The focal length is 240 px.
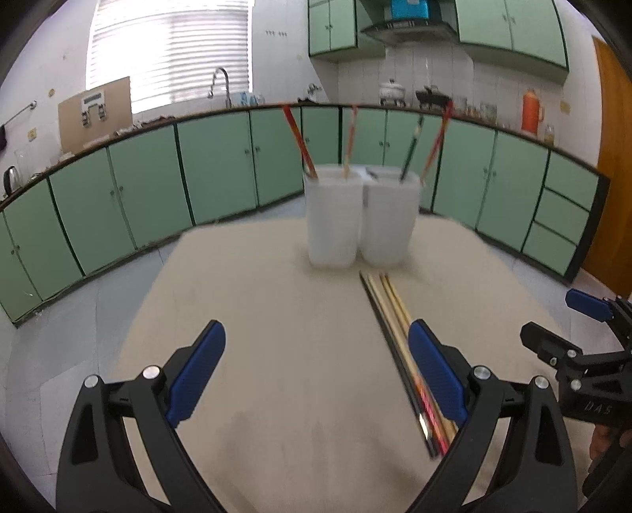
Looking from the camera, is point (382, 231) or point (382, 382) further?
point (382, 231)

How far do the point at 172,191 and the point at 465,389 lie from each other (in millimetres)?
1576

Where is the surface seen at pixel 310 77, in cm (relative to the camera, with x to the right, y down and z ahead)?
(-7.4, -190.0, 202.2)

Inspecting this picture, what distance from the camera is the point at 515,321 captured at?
0.740 ft

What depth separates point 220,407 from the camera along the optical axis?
16.6 centimetres

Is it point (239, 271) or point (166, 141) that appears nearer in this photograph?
point (239, 271)

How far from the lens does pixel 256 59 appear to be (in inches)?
62.52

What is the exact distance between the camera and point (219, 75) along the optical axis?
4.786 ft

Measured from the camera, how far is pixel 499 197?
117.9 centimetres

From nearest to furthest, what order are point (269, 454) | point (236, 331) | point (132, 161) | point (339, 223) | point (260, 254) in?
point (269, 454) → point (236, 331) → point (339, 223) → point (260, 254) → point (132, 161)

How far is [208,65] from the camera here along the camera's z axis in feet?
4.478

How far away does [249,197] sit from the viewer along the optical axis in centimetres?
163.1

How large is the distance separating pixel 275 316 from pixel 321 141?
1921mm

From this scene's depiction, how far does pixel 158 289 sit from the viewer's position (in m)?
0.289

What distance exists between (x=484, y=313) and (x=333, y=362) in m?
0.197

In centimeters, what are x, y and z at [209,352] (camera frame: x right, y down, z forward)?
(-4.7, 4.1, 9.4)

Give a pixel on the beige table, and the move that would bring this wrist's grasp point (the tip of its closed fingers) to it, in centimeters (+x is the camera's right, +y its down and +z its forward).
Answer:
(277,315), offset (-4.4, 2.7, 12.7)

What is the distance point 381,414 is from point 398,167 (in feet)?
5.962
